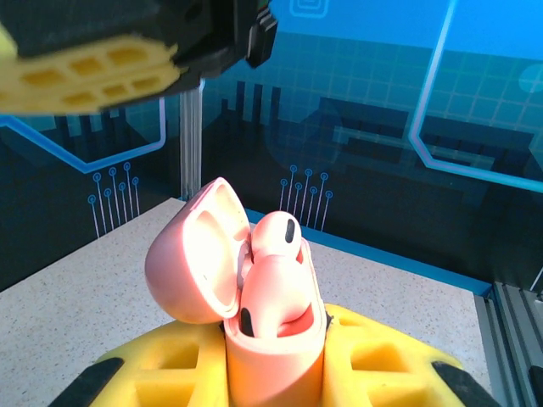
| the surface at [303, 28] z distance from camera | 25.0 in |
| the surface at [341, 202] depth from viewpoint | 29.0 in |
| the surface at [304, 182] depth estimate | 29.9 in |
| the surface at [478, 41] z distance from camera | 20.9 in |
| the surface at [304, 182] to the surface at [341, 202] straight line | 3.7 in |
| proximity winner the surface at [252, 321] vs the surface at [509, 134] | The surface at [252, 321] |
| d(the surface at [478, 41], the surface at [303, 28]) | 12.0 in |
